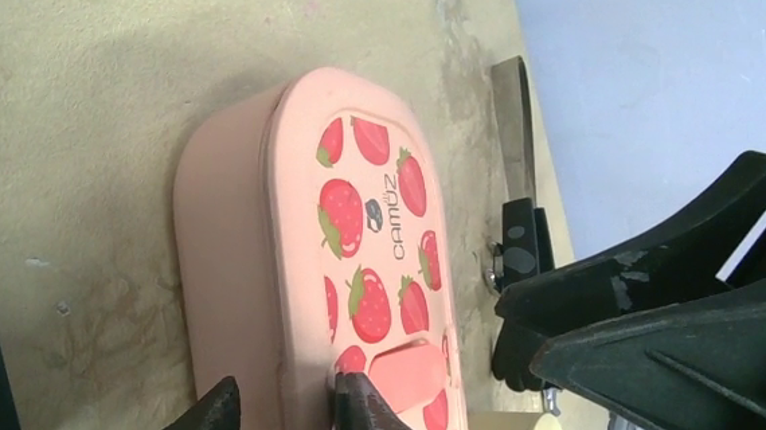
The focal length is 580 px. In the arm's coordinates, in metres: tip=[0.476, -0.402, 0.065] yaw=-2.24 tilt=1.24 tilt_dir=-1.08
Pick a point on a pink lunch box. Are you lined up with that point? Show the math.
Pink lunch box: at (311, 234)
Going straight down, the gripper lands at: (294, 382)
Error right in the image ≈ -0.003 m
Error up in the image ≈ 0.037 m
Image right, in the arm's axes = (cos(yaw), sin(yaw)) = (cos(-2.24), sin(-2.24)) = (-0.620, -0.784)
Image up, in the arm's axes = (-sin(yaw), cos(yaw)) = (0.784, -0.620)
Move = error right · image right + error up · image up = -0.003 · (-0.620, -0.784) + 0.037 · (0.784, -0.620) = (0.031, -0.021) m
Goal = tip + move = (0.476, -0.402) + (0.031, -0.021) = (0.507, -0.423) m
Distance to move = √(0.031² + (-0.021)²) = 0.037 m
Lined up (within 0.02 m)? 0.037 ≥ 0.02, so no
